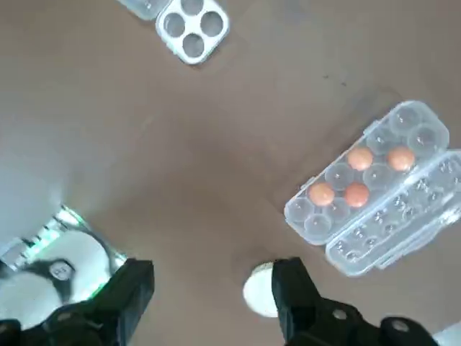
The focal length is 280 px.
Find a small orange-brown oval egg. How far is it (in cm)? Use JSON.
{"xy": [356, 194], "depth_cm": 49.7}
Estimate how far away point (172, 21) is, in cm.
47.7
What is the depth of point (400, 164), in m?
0.47
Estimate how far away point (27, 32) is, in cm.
53.7
